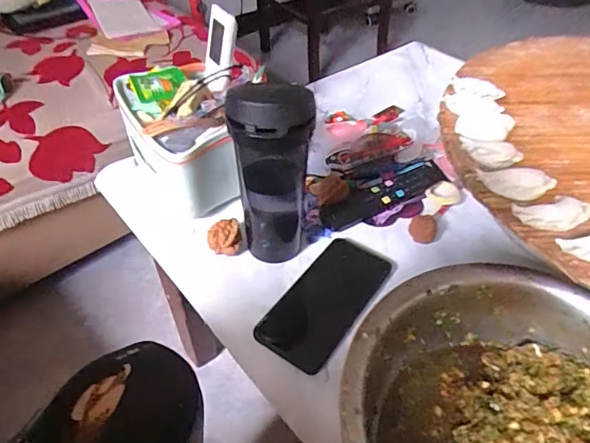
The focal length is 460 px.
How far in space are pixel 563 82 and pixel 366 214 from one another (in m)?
0.285

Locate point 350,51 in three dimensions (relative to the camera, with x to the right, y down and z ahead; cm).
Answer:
(27.5, -84.5, 228.1)

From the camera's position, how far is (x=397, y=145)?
68.3 cm

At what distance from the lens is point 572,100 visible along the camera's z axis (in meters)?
0.526

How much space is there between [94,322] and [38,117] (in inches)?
19.10

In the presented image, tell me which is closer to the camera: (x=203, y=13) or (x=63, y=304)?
(x=63, y=304)

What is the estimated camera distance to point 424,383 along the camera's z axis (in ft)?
1.364

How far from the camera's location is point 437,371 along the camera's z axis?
1.388 feet

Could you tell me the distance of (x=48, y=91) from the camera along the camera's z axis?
3.242 ft

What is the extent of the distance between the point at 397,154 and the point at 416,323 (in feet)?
1.051

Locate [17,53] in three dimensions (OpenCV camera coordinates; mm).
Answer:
(-686, -415, 1158)

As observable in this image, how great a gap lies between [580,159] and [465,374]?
0.777ft

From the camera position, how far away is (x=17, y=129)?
92.1 centimetres

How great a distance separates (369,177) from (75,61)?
31.70 inches

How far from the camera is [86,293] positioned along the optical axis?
1139 mm

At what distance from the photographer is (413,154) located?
0.666 m

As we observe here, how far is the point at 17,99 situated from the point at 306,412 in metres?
0.880

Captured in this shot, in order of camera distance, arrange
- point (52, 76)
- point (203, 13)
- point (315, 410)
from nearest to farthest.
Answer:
1. point (315, 410)
2. point (52, 76)
3. point (203, 13)

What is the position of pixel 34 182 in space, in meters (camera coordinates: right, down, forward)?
(-0.521, -0.078, 0.939)

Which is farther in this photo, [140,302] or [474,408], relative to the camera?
[140,302]

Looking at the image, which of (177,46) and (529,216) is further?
(177,46)

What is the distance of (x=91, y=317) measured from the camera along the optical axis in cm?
112.2

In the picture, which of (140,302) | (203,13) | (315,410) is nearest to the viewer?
(315,410)
